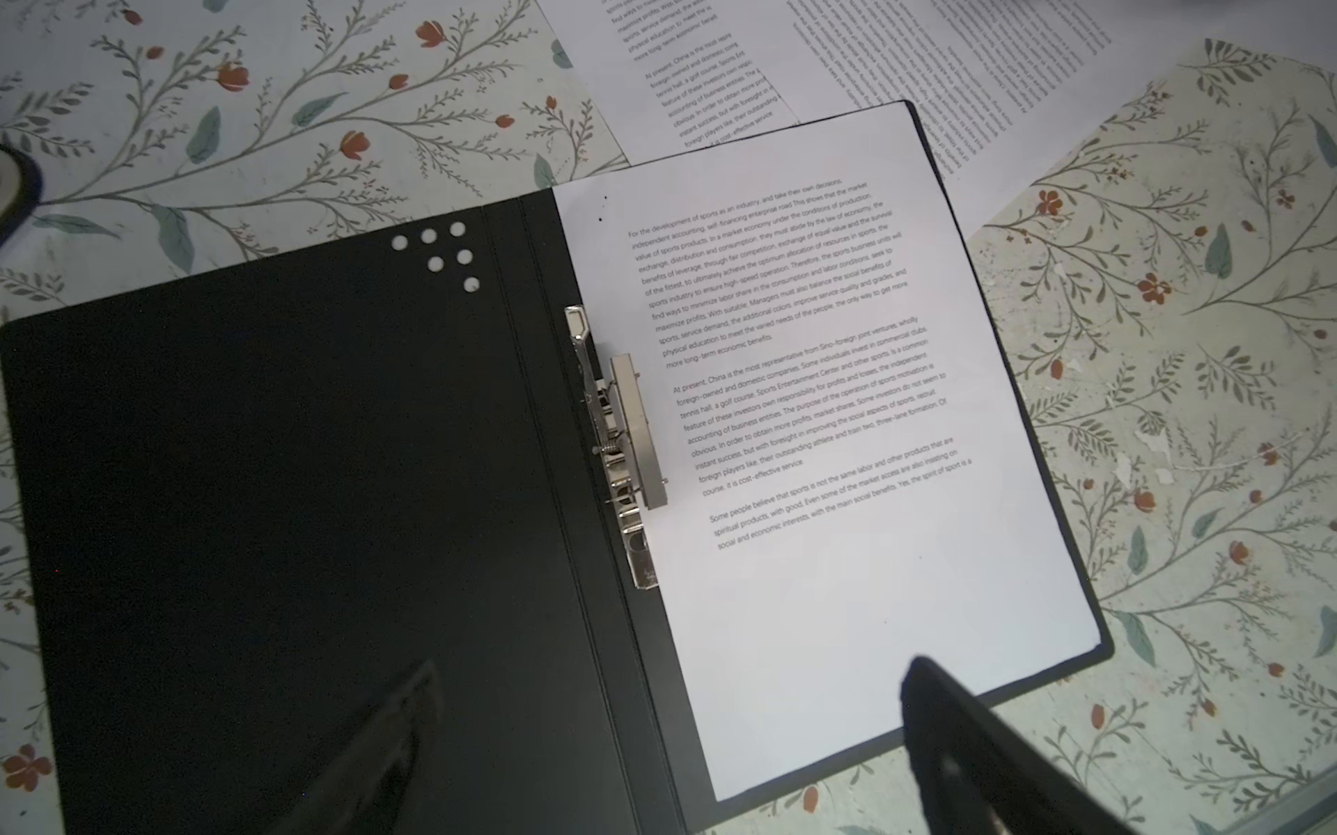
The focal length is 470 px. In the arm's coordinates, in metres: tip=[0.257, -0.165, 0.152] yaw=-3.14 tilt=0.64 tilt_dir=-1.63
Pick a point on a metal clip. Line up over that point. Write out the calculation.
Metal clip: at (625, 433)
Where the gripper would land: (650, 582)
Error right in the picture: about -0.012 m
Error up in the picture: about 0.067 m
Picture right, in the arm's axes = (cos(yaw), sin(yaw)) = (cos(-3.14), sin(-3.14)) = (-1.000, -0.002)
Picture up, in the arm's axes = (-sin(yaw), cos(yaw)) = (0.002, -1.000)
Move = error right * picture right + error up * picture up = -0.012 * (-1.000, -0.002) + 0.067 * (0.002, -1.000) = (0.012, -0.067) m
Goal = tip + move = (0.257, -0.165) + (0.012, -0.067) = (0.269, -0.232) m
Distance to move = sqrt(0.012^2 + (-0.067)^2) = 0.068 m
Lined up before the move (within 0.02 m)? 0.068 >= 0.02, so no
